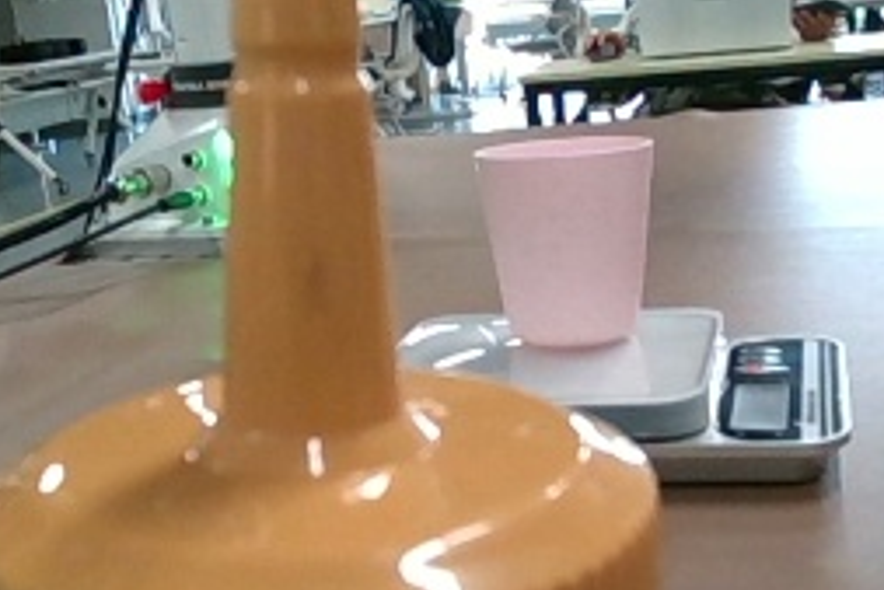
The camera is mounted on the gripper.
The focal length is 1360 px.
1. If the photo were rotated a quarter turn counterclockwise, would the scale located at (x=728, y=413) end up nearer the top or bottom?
Top
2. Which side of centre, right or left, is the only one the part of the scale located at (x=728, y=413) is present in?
Right
